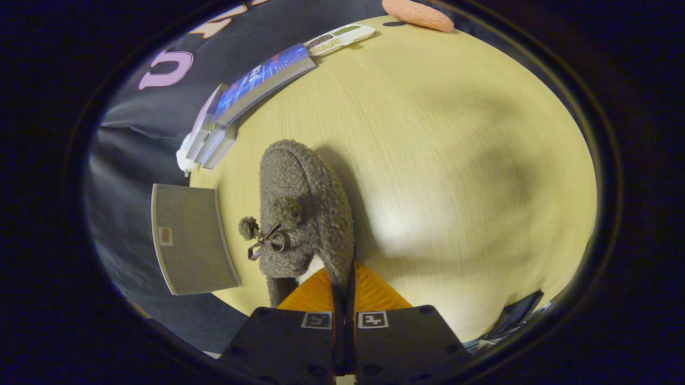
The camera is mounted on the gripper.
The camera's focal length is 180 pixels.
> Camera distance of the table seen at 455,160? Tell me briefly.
Approximately 137 millimeters.
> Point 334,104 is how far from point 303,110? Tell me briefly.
I get 57 millimeters.
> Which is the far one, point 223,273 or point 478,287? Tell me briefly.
Looks like point 223,273.
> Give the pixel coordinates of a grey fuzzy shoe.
305,208
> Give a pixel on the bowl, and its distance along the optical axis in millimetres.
No bowl in view, so I can't say.
